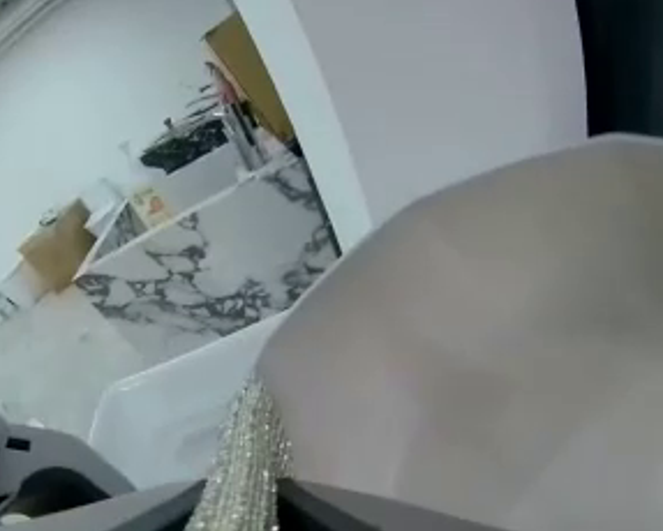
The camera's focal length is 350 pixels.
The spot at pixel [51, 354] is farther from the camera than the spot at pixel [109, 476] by 2024 millimetres.
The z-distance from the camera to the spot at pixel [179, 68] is 3096 millimetres.
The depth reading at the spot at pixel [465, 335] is 212 millimetres.
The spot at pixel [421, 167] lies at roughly 284 millimetres from the camera.
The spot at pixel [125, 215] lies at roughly 797 millimetres from the camera.
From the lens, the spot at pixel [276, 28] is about 267 millimetres away.
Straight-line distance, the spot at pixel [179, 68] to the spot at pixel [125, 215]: 3104 millimetres.
